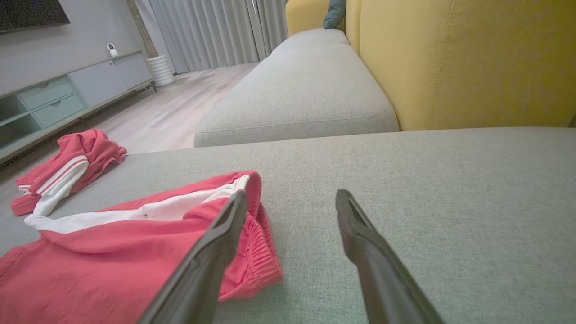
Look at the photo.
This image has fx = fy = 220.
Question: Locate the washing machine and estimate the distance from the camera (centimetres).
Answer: No washing machine in this image.

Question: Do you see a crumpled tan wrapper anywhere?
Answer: Nope.

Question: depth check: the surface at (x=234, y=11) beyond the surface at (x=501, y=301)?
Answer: Yep.

